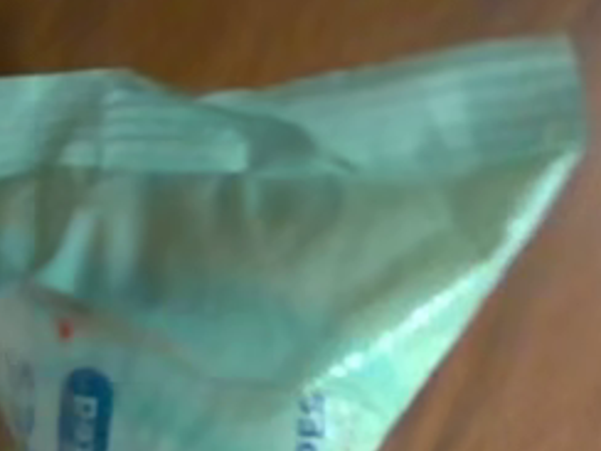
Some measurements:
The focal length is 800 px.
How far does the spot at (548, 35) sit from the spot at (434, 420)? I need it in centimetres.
7.5 centimetres
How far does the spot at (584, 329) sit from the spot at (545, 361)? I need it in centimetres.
0.9 centimetres
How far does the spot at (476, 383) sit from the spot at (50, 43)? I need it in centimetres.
10.3 centimetres
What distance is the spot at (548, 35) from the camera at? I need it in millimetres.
146 millimetres
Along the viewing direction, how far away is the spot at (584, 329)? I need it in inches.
6.2 inches
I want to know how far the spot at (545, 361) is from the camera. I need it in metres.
0.160 metres
